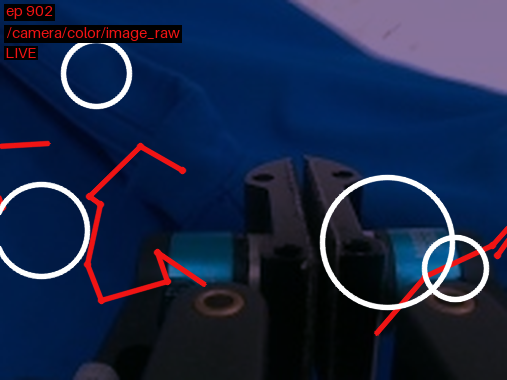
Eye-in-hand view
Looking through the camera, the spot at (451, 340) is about 0.063 m away.
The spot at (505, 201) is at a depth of 0.158 m.
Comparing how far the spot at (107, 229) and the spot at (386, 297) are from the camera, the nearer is the spot at (386, 297).
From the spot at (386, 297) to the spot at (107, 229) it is 0.122 m.
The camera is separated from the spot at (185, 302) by 0.070 m.
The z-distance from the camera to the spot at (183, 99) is 0.167 m.
